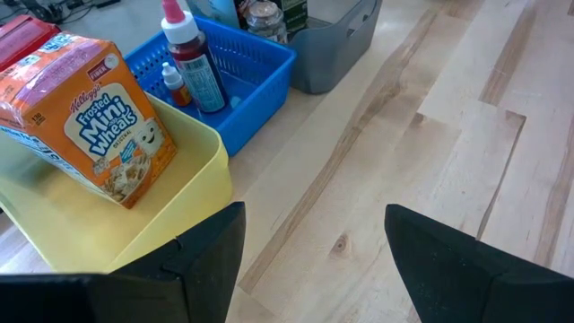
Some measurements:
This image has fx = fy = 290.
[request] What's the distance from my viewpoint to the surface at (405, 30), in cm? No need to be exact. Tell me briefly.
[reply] The surface at (405, 30) is at a depth of 36cm.
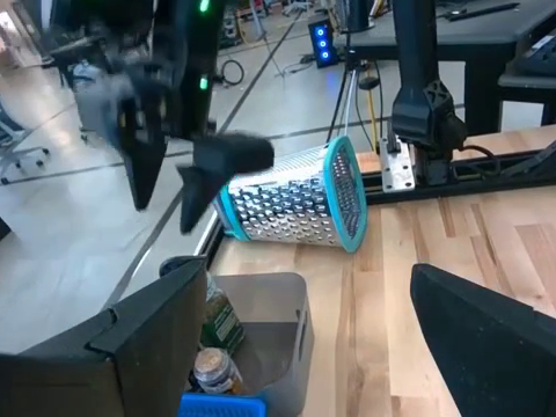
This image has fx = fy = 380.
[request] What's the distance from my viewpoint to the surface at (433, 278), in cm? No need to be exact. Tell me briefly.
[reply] The surface at (433, 278) is at a depth of 9cm.
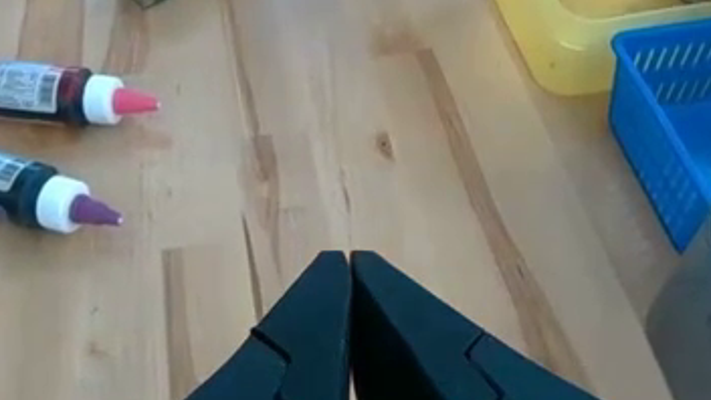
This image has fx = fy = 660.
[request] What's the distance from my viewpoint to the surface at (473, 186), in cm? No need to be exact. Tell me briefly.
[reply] The surface at (473, 186) is at a depth of 36cm.
